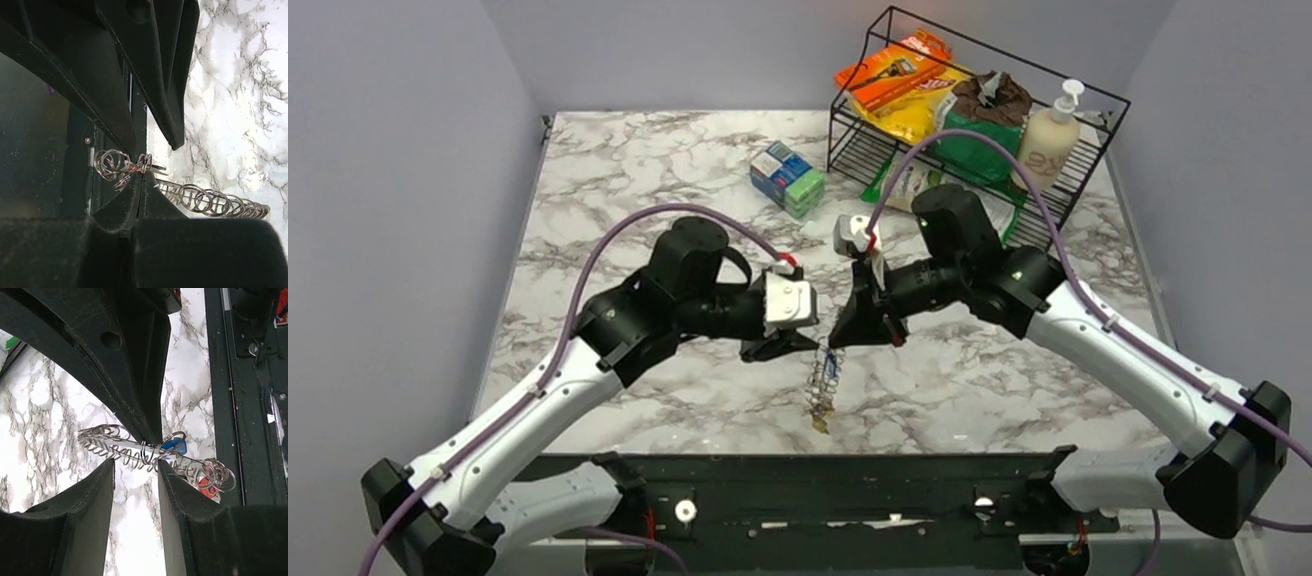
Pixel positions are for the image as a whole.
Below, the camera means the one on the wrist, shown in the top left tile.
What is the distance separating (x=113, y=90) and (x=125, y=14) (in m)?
0.058

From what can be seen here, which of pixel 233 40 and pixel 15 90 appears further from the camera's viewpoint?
pixel 15 90

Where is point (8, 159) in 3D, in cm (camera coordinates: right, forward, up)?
(-28.3, 49.8, -3.2)

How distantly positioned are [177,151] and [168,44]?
0.288 meters

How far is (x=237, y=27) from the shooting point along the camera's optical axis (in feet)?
1.364

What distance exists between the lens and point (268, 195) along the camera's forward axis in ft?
1.083

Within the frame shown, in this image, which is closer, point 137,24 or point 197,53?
point 137,24

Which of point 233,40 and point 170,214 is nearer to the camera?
point 170,214

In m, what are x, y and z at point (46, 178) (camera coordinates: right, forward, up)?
(-0.186, 0.455, -0.066)

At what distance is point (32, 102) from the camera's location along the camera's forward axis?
1.703 feet

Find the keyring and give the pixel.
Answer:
(217,204)

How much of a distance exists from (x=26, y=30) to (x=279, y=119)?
36.5 centimetres

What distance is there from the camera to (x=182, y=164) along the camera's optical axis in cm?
38.2

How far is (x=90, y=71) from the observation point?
11.8 centimetres

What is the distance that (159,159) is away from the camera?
0.397 meters

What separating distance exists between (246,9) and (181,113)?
1.320 ft

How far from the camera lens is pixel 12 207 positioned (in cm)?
46.2

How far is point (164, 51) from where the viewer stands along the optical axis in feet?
0.369
